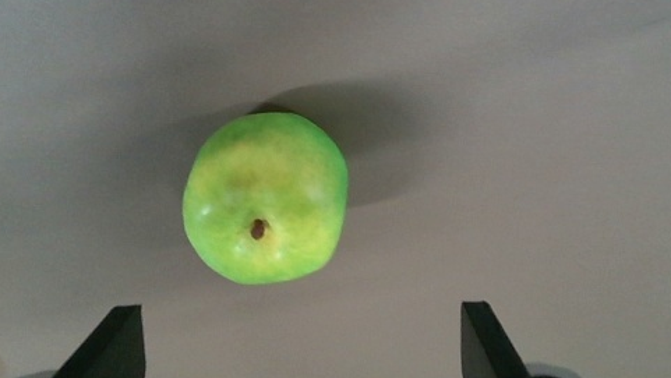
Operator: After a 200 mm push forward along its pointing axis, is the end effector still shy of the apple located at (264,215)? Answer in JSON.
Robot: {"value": false}
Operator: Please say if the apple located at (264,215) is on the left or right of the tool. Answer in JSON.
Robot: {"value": "left"}
